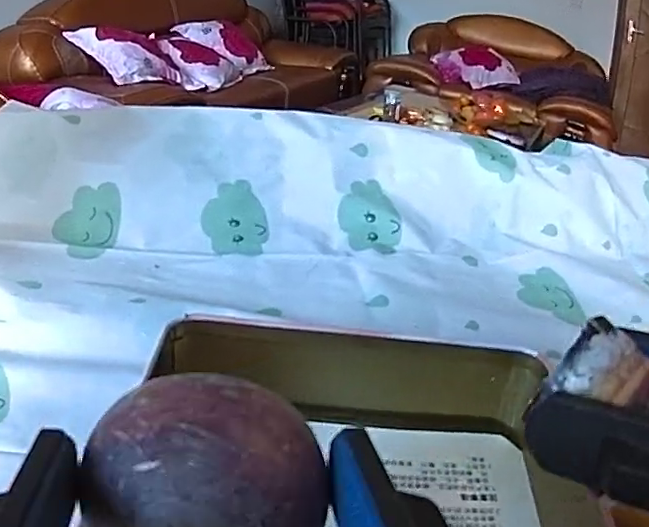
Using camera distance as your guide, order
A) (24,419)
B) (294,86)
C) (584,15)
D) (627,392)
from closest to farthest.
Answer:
(627,392), (24,419), (294,86), (584,15)

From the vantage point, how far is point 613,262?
1.469ft

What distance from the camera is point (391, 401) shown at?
250 millimetres

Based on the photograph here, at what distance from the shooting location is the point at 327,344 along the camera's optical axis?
23.5cm

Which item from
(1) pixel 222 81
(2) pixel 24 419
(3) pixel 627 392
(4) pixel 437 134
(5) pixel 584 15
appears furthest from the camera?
(5) pixel 584 15

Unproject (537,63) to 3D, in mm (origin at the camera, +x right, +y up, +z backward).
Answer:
(1450, 1302, -3736)

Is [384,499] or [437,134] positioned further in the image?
[437,134]

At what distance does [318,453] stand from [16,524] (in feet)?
0.192

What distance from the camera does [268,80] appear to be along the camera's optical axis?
2995mm

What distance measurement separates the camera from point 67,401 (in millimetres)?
236

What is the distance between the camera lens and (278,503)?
0.332 feet

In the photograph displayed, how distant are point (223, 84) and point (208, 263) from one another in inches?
99.69

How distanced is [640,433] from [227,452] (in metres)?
0.081

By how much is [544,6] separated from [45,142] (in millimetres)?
4367

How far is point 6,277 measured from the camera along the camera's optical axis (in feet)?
0.989

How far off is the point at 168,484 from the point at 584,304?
345mm

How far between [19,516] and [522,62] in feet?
13.620

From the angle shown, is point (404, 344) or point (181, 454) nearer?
point (181, 454)

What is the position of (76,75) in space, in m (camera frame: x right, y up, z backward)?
(-0.995, 0.792, -2.292)

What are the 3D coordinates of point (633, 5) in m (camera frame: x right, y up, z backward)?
(2.296, 1.814, -3.712)

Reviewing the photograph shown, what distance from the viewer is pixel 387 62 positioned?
3.640m

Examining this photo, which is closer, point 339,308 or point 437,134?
point 339,308

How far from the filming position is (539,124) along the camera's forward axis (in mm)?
2619
